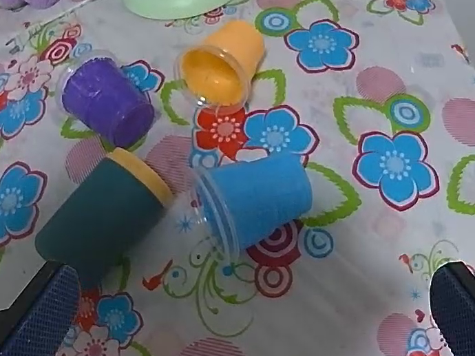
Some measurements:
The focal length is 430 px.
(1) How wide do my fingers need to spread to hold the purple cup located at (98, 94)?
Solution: about 0.058 metres
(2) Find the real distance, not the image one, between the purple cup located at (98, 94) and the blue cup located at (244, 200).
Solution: about 0.175 metres
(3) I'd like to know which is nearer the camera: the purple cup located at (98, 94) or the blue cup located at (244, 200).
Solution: the blue cup
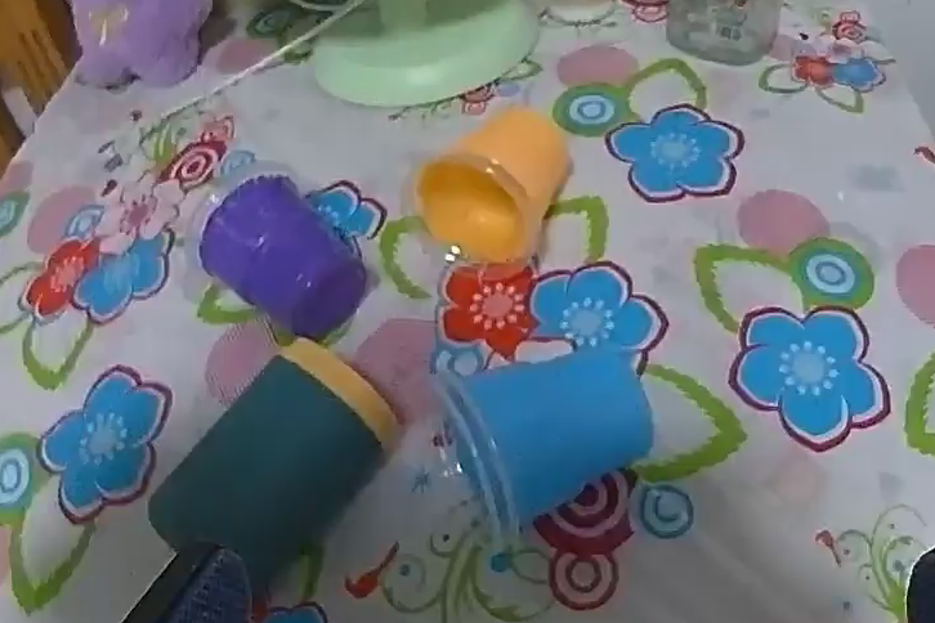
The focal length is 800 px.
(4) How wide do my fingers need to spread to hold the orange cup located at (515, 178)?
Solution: about 0.090 metres
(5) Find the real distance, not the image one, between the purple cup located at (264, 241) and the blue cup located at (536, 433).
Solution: about 0.178 metres
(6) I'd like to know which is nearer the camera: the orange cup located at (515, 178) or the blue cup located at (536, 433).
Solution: the blue cup
